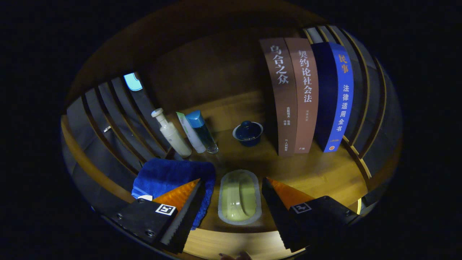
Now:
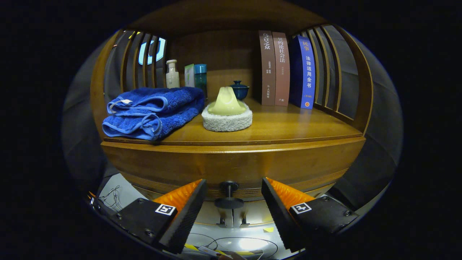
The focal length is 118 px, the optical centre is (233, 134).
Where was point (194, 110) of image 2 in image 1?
[208, 192]
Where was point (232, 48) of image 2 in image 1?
[226, 63]
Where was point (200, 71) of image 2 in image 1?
[198, 125]
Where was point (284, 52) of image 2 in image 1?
[311, 83]
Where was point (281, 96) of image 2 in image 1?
[302, 145]
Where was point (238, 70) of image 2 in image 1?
[243, 95]
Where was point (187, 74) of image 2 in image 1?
[184, 125]
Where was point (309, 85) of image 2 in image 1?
[339, 128]
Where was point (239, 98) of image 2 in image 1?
[253, 144]
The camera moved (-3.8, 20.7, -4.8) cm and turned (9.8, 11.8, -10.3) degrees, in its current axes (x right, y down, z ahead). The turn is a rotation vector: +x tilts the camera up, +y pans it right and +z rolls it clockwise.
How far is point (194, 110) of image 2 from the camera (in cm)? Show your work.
Match in image 1: (208, 192)
Lens distortion: too large to triangulate
Depth ≈ 21.7 cm
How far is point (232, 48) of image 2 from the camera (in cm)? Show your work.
Match in image 1: (226, 63)
Lens distortion: too large to triangulate
Depth ≈ 33.8 cm
